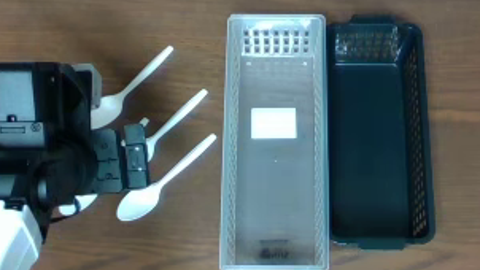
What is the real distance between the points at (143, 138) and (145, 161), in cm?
2.3
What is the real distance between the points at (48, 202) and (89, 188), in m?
0.162
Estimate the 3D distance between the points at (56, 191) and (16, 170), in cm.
4.6
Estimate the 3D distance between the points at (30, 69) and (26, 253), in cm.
15.4
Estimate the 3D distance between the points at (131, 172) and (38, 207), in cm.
18.5
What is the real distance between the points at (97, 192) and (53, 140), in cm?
7.5
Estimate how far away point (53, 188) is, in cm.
57.0
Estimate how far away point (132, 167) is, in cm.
73.2
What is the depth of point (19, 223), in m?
0.515
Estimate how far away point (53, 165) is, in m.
0.571
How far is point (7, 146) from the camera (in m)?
0.594
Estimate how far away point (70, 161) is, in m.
0.656
